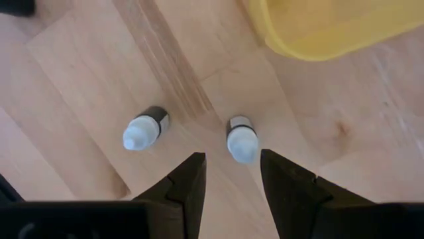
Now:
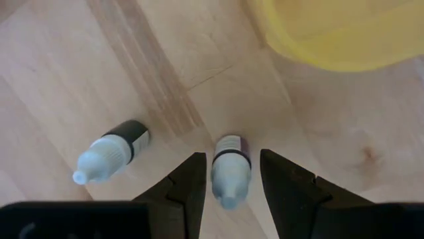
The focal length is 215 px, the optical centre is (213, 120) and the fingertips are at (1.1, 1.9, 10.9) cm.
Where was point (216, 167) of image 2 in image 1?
[230, 138]
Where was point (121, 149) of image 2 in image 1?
[153, 126]
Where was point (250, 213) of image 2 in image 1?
[250, 177]
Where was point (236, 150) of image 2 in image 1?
[245, 125]
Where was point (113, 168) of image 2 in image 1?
[150, 139]
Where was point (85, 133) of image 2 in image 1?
[114, 119]
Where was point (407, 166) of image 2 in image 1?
[370, 136]
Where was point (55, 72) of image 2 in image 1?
[90, 67]
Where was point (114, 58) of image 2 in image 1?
[140, 55]
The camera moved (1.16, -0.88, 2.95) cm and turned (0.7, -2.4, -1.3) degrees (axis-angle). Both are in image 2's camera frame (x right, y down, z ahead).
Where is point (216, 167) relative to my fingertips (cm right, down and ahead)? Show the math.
In image 1: (230, 138)
Lens distortion: small
With the camera's turn undone = (230, 138) rotated by (-0.7, 2.4, 1.3) degrees = (239, 141)
Parallax in y = 141 - 167 = -26 px
Pixels from centre = 141 - 120 = 21 px
Depth = (focal length * move down - pixels from centre * move ahead) / parallax = (215 * (-0.88) - 21 * 2.95) / (-26) = (-189.2 - 61.95) / (-26) = -251.15 / (-26) = 9.7 cm
Right of the camera = (x - centre x) * depth / focal length = (216 - 213) * 9.7 / 215 = 0.1 cm
Down from the camera = (y - centre y) * depth / focal length = (167 - 120) * 9.7 / 215 = 2.1 cm
Offset = (right, down, depth) - fingertips = (0.1, 2.1, 9.7) - (1.1, 1.9, 10.9) = (-1.0, 0.2, -1.2) cm
Would the fingertips close on that exact spot? yes
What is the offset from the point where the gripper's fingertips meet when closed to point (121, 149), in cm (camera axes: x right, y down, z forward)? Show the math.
In image 1: (153, 126)
Lens distortion: small
With the camera's turn undone = (153, 126) rotated by (-0.7, 2.4, 1.3) degrees = (162, 127)
Parallax in x = 162 - 121 = 41 px
Pixels from centre = 162 - 213 = -51 px
Depth = (focal length * move right - pixels from centre * move ahead) / parallax = (215 * 1.16 - (-51) * 2.95) / 41 = (249.4 - (-150.45)) / 41 = 399.85 / 41 = 9.8 cm
Right of the camera = (x - centre x) * depth / focal length = (121 - 213) * 9.8 / 215 = -4.2 cm
Down from the camera = (y - centre y) * depth / focal length = (149 - 120) * 9.8 / 215 = 1.3 cm
Offset = (right, down, depth) - fingertips = (-4.2, 1.3, 9.8) - (1.1, 1.9, 10.9) = (-5.3, -0.6, -1.1) cm
Would the fingertips close on that exact spot? no
